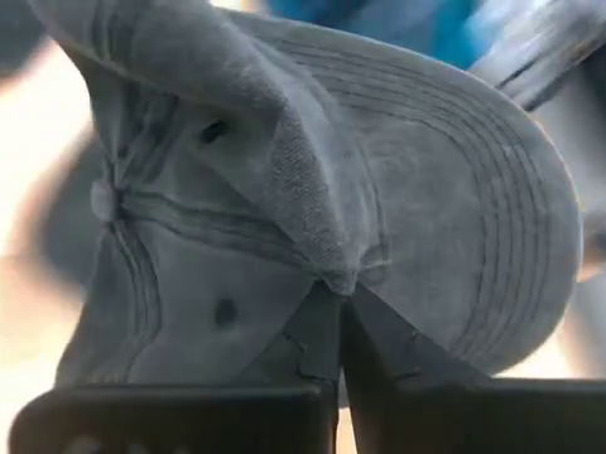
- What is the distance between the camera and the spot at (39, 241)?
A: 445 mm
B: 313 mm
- B
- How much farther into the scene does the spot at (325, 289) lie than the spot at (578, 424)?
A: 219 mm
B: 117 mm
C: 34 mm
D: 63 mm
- D
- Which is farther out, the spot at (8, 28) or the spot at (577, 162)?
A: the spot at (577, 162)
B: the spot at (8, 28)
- A
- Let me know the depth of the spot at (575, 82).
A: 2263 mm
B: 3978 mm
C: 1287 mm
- A
